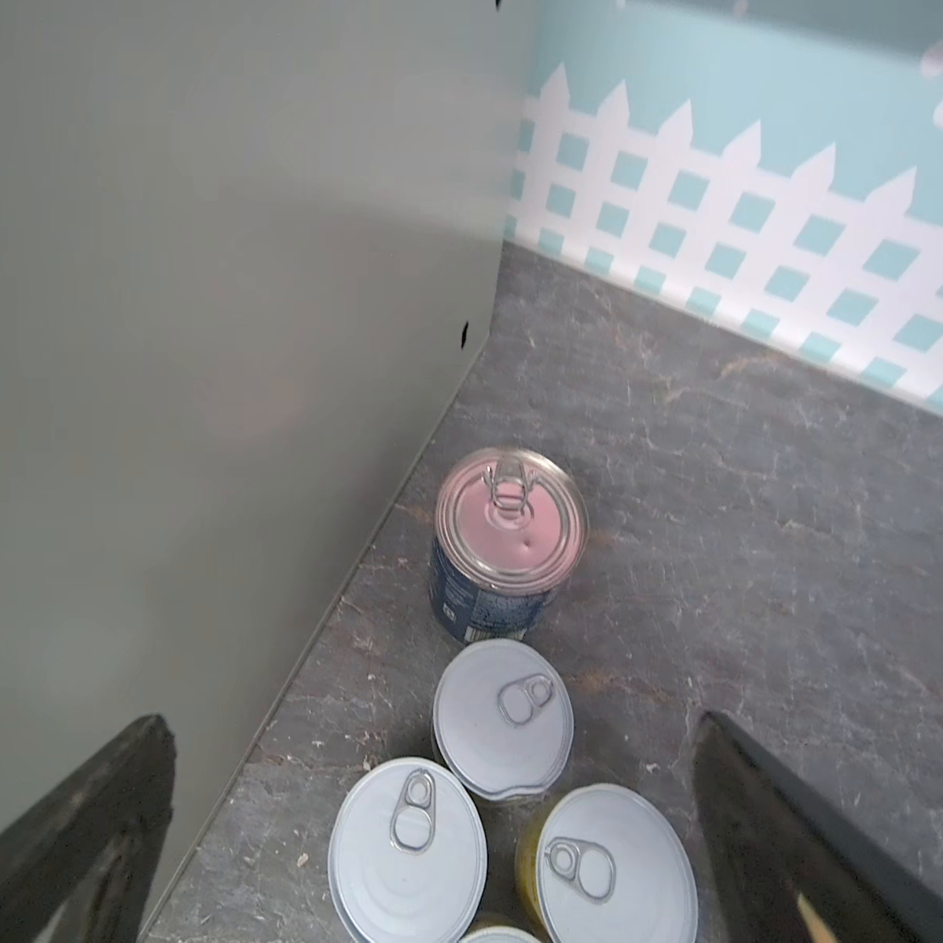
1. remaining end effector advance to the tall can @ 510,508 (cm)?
19.2
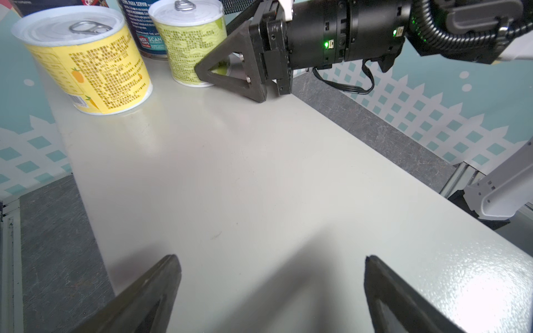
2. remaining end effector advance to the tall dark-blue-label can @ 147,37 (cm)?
20.7
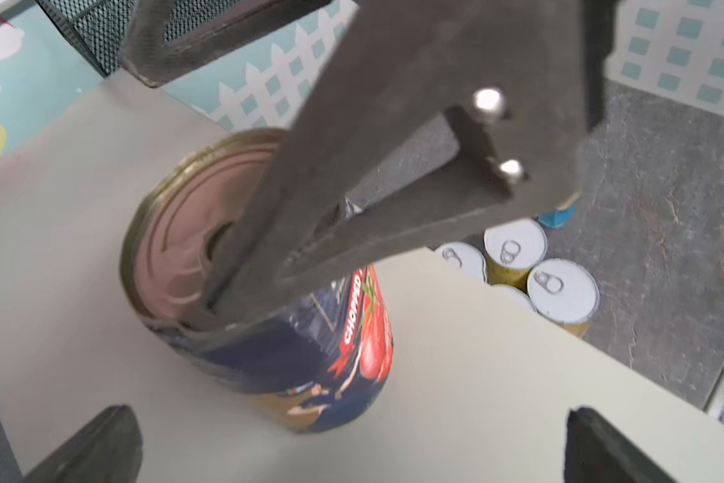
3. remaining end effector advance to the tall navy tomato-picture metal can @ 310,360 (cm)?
4.2
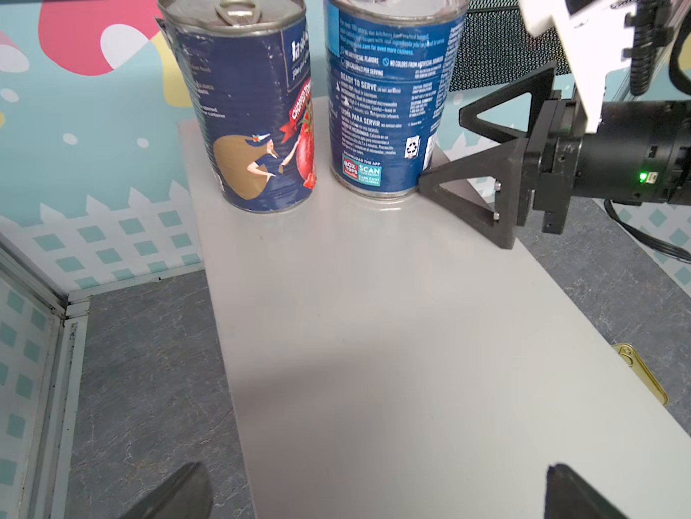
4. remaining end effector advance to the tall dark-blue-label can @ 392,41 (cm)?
15.6
